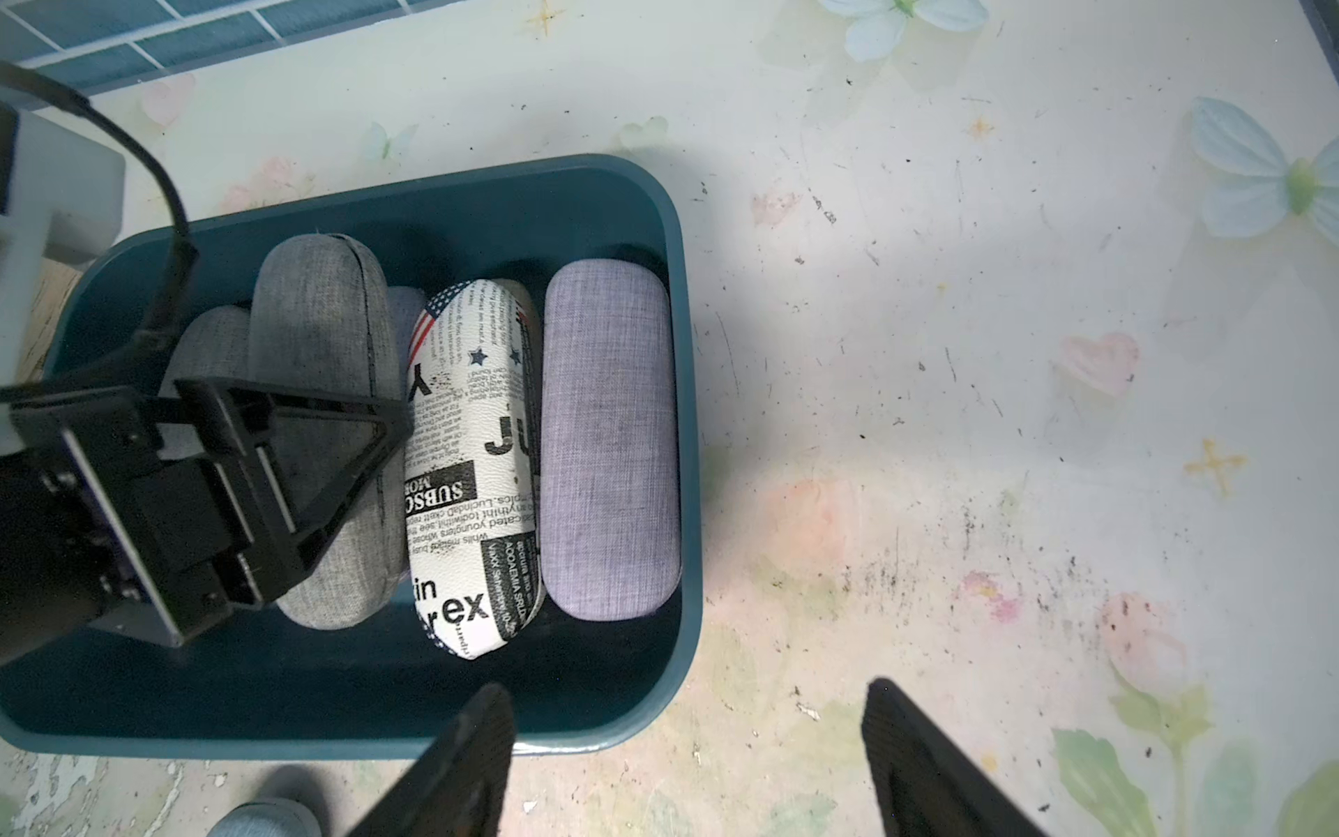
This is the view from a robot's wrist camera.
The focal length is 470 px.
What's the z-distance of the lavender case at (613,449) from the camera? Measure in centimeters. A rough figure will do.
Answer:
20
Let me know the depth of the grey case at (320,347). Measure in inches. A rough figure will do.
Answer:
8
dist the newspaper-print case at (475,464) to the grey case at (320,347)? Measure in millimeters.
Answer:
84
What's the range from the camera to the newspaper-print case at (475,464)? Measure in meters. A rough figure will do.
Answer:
0.21
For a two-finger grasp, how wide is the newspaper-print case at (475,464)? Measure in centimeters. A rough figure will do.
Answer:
6
